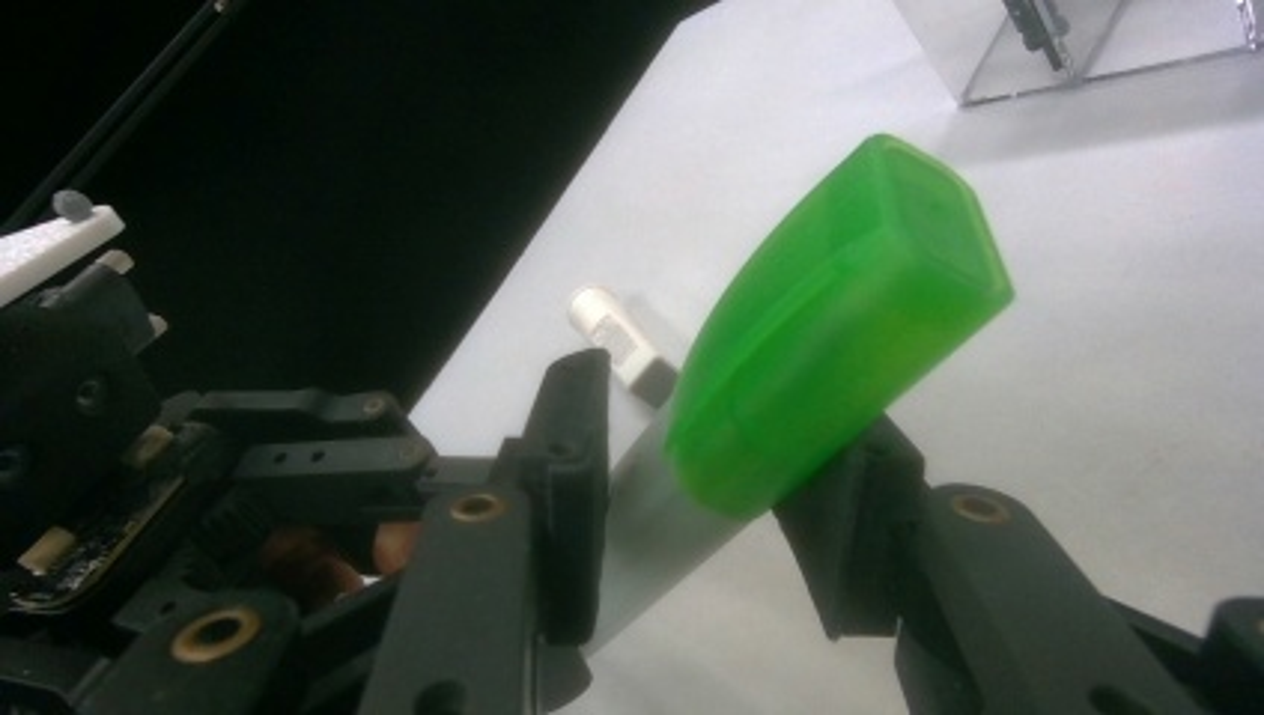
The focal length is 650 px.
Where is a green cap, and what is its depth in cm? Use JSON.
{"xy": [871, 284], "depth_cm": 5.7}
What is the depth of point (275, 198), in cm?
101.8
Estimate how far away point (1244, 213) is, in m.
0.147
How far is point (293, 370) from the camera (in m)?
1.058
